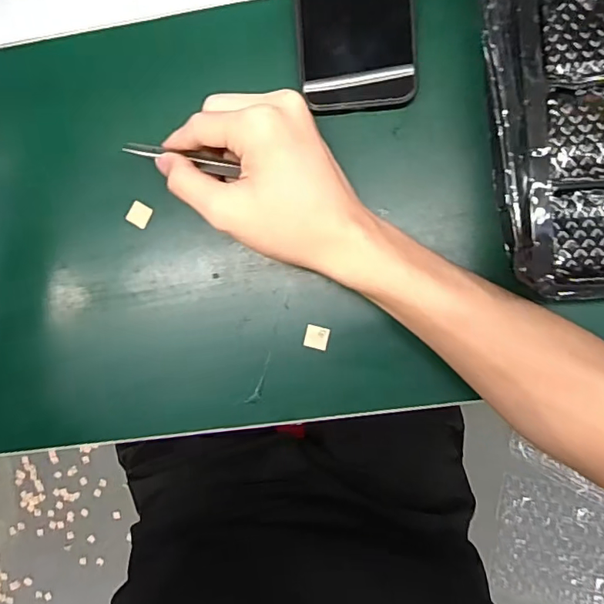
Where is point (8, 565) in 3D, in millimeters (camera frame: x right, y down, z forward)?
(-683, 615, 1183)

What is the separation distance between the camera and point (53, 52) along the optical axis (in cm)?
37.6

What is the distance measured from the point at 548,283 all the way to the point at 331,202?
129 millimetres

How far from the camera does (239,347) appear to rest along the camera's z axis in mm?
363

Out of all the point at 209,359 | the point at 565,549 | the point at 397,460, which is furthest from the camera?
the point at 565,549

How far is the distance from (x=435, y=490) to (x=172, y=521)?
11.07 inches

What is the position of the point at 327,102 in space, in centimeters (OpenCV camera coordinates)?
(1.7, -13.5, 34.3)

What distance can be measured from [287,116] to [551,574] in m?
1.103

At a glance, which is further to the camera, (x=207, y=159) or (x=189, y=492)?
(x=189, y=492)

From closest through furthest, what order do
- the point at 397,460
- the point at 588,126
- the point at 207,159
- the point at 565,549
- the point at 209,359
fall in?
the point at 588,126 < the point at 207,159 < the point at 209,359 < the point at 397,460 < the point at 565,549

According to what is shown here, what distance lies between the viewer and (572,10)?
280 mm

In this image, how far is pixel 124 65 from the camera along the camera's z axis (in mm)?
367

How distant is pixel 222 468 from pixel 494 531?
2.402 feet

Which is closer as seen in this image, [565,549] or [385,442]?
[385,442]

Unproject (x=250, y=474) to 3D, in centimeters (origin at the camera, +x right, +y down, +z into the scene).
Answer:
(-5.6, 18.9, 55.7)

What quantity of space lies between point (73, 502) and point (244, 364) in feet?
3.360

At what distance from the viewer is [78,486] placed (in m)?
1.163

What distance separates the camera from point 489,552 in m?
1.037

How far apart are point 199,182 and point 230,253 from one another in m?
0.070

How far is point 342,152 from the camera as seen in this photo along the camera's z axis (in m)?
0.356

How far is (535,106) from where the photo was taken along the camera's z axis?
10.76 inches

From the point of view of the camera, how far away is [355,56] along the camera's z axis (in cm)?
33.8

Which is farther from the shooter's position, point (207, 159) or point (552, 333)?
point (207, 159)
